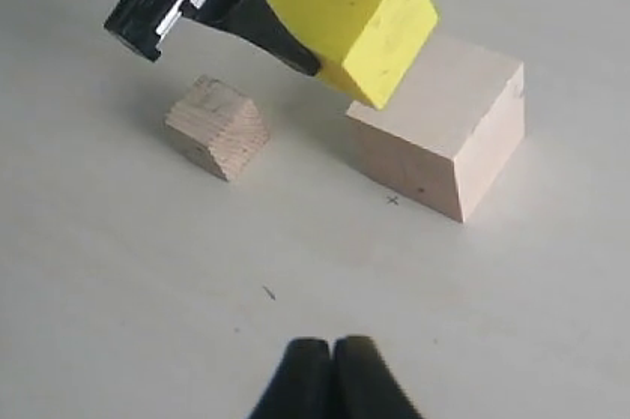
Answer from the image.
Would shoving the grained light-wood cube near (215, 126) leftward bring it closer to the middle of the picture?
no
The grained light-wood cube near (215, 126) never gets reached by a sideways scan starting at the image centre if the scan goes which way, left or right?
right
